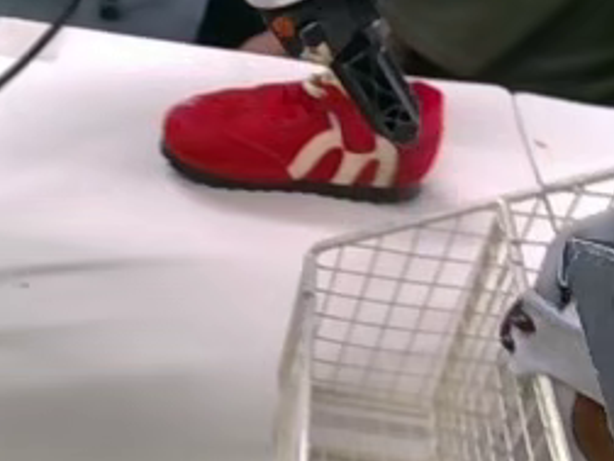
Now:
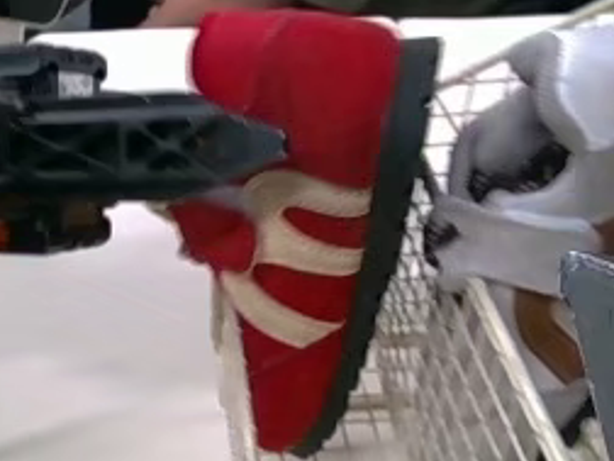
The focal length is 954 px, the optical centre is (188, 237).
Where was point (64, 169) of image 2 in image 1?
moved
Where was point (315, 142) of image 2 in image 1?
moved
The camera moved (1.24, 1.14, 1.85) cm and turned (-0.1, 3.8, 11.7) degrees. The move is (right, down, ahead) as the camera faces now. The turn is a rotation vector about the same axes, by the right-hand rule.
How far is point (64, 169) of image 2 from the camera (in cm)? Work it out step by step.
Match in image 1: it moved, so can't triangulate
Estimated depth ≈ 26.5 cm
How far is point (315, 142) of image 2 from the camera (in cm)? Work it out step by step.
Match in image 1: it moved, so can't triangulate
Estimated depth ≈ 25.6 cm
